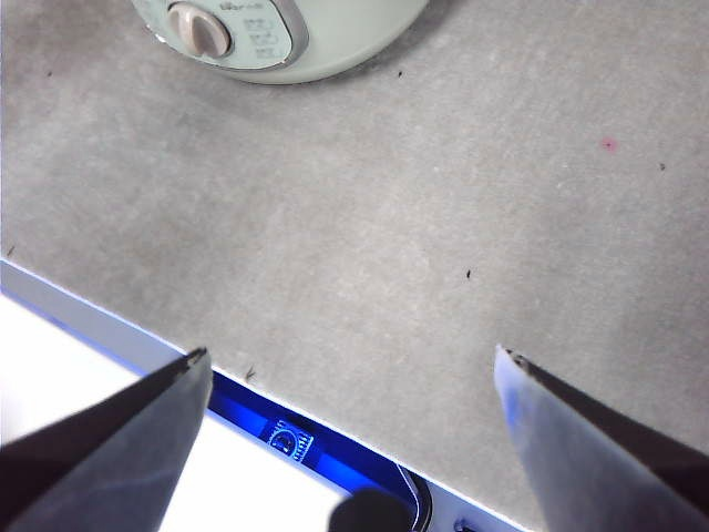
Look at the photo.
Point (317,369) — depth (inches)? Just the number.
13.1

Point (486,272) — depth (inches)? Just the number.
13.1

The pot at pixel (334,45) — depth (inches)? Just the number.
13.2

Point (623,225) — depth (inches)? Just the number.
12.9

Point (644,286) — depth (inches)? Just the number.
12.5

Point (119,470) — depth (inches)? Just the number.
3.4

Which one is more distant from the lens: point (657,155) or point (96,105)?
point (96,105)

